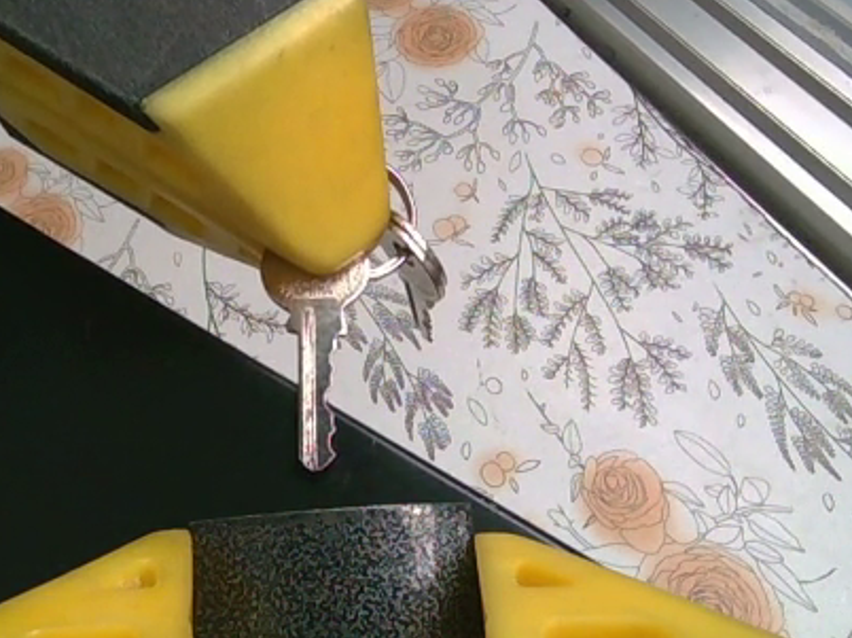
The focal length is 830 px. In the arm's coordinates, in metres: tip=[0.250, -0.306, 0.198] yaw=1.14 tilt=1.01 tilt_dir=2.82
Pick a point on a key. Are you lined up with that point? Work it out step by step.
Key: pixel (316, 391)
Spot straight below the gripper: (338, 576)
Offset right in the picture ≈ -0.001 m
Offset up in the picture ≈ 0.022 m
Picture right, in the arm's axes = (cos(yaw), sin(yaw)) = (cos(1.14), sin(1.14)) = (0.418, 0.909)
Picture up, in the arm's axes = (-sin(yaw), cos(yaw)) = (-0.909, 0.418)
Move = offset right × picture right + offset up × picture up = -0.001 × (0.418, 0.909) + 0.022 × (-0.909, 0.418) = (-0.020, 0.008) m
New position = tip + move = (0.250, -0.306) + (-0.020, 0.008) = (0.230, -0.298) m
Distance to move = √((-0.020)² + 0.008²) = 0.022 m
Lined up (within 0.02 m)? 0.022 ≥ 0.02, so no
